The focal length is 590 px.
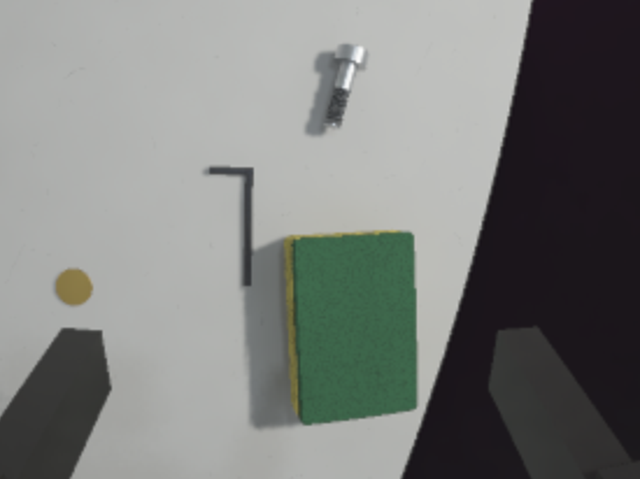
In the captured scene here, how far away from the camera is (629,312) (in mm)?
572

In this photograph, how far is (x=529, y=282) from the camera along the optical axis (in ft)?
2.544

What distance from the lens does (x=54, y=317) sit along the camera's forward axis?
29.5 centimetres

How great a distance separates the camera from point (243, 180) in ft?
1.029

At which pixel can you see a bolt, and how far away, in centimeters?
(345,80), 30.8 centimeters

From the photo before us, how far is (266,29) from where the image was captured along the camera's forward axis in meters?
0.311

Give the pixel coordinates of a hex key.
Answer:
(247,210)

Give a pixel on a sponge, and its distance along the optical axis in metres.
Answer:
(352,324), 0.302 metres

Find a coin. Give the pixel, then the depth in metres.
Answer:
(73,287), 0.295 metres
